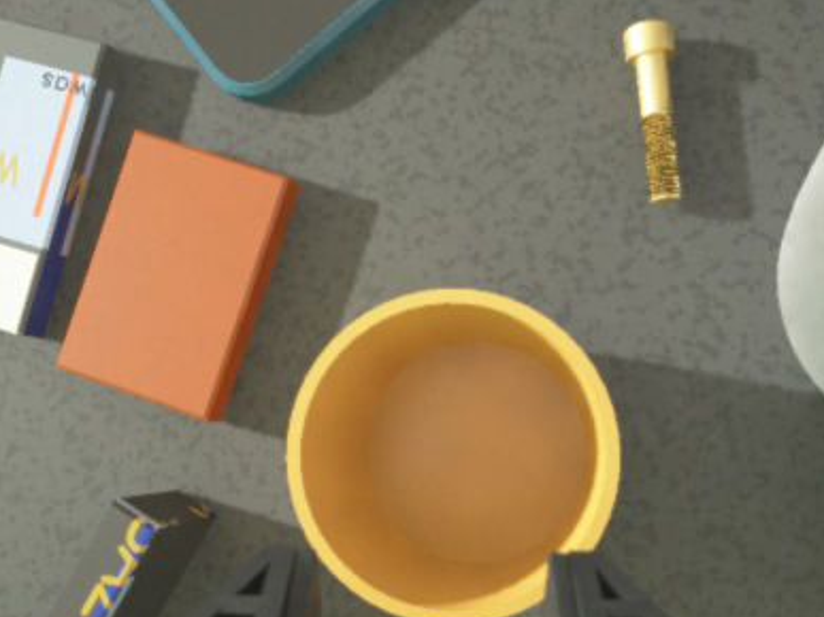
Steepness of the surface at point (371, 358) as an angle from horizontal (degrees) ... 86
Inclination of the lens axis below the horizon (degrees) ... 77
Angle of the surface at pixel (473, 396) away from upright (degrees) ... 90
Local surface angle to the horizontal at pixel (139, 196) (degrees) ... 0
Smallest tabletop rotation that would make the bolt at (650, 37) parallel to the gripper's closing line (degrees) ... 84
